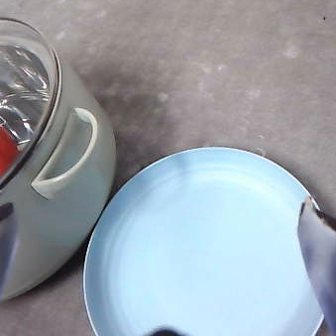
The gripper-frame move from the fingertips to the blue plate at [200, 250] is 0.04 m to the right, 0.16 m down and 0.20 m forward.
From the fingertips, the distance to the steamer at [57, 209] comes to 0.23 m.
